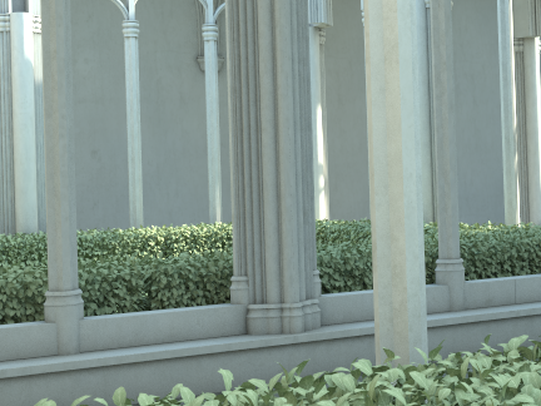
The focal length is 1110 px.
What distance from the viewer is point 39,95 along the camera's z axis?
54.4ft

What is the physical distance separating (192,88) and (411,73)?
18.3m

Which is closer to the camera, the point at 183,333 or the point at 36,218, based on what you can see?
the point at 183,333

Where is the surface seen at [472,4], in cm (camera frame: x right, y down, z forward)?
(460, -454, 2491)

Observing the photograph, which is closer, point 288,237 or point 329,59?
point 288,237

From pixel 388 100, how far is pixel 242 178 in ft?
15.8

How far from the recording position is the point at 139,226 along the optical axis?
17.2 meters

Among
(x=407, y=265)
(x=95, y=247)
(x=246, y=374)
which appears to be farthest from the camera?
(x=95, y=247)

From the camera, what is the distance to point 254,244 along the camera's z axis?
28.5 feet

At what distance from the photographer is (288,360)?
853cm

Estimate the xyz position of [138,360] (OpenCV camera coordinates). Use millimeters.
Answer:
(-908, 1093, 7984)

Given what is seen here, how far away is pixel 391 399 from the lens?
3.33m

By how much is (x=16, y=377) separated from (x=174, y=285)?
1.60m

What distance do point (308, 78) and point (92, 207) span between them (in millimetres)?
12838

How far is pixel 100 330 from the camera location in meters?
8.23

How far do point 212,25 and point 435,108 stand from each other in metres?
8.70

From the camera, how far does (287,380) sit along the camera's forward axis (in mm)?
3401

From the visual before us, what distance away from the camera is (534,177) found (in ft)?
66.1

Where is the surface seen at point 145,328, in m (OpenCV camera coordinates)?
(-0.90, 0.92, 8.37)

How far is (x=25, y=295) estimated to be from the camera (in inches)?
332

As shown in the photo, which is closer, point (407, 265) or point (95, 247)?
point (407, 265)

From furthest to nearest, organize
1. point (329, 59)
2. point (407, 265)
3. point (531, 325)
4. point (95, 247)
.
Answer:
point (329, 59) → point (95, 247) → point (531, 325) → point (407, 265)

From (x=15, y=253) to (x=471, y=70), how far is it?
12.9 metres
